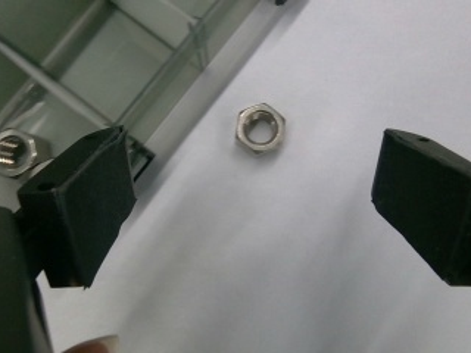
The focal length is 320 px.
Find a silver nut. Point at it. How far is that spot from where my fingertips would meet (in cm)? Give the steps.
Where the fingertips would meet: pixel (249, 162), depth ~ 10.8 cm
Silver nut: pixel (259, 113), depth ~ 14.1 cm
Forward = object depth - fingertip depth = 14.1 - 10.8 = 3.3 cm
Right of the fingertips ~ 0.6 cm
Down from the fingertips ~ -2.3 cm
Distance = sqrt(forward**2 + right**2 + down**2) = sqrt(3.3**2 + 0.6**2 + (-2.3)**2) = 4.1 cm
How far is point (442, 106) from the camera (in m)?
0.15
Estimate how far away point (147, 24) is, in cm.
15.2
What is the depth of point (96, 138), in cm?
8.8
